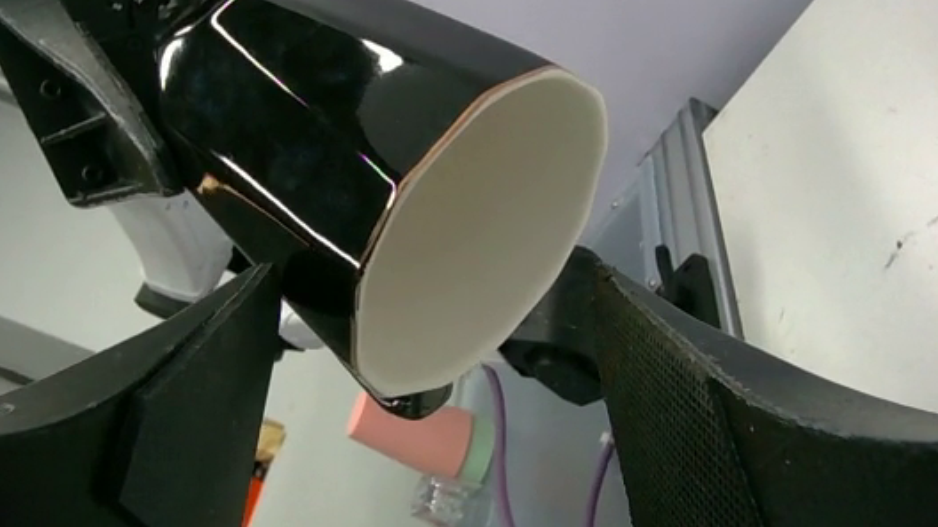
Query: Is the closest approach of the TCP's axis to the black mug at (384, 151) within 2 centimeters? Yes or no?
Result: No
